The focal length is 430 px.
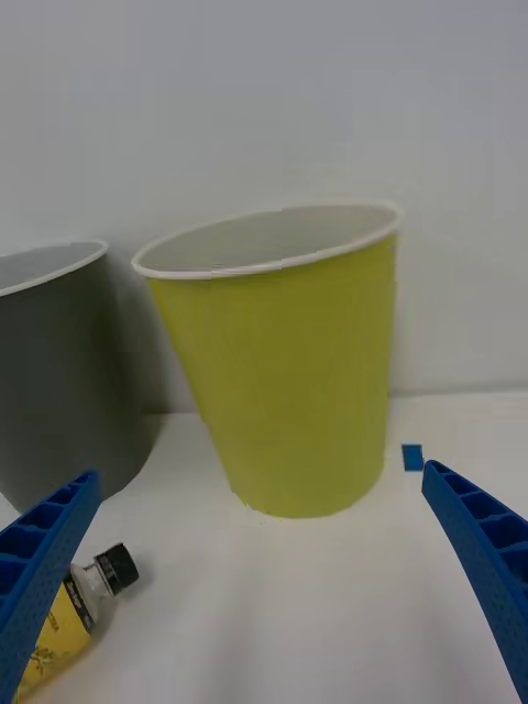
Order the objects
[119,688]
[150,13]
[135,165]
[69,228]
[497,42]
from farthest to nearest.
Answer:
[69,228] → [135,165] → [150,13] → [497,42] → [119,688]

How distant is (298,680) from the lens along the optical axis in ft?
0.861

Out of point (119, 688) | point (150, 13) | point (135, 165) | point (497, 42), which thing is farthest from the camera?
point (135, 165)

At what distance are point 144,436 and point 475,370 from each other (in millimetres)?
369

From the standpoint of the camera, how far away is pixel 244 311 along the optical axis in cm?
26.1

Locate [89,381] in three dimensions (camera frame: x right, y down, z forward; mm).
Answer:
(-154, 25, 384)

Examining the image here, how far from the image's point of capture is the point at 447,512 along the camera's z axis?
0.131 metres

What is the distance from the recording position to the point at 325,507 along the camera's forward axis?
0.361m

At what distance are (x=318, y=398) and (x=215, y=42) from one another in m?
0.313

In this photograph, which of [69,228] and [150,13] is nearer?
[150,13]

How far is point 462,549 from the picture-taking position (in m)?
0.119

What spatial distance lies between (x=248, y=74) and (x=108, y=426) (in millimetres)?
341

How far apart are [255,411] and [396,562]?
0.157 meters

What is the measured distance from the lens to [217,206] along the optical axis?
1.401 feet

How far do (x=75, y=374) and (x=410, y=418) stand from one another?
1.124ft

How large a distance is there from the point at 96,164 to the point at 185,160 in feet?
0.304

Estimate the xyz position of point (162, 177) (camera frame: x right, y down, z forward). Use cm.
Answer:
(-9.8, -17.2, 42.2)

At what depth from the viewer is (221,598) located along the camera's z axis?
0.320 m

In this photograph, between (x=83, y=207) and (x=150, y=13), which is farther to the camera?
(x=83, y=207)

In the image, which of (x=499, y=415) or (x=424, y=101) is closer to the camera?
(x=424, y=101)

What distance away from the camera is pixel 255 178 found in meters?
0.408

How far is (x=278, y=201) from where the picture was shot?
415mm

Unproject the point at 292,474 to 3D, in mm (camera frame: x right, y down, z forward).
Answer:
(23, 95, 336)
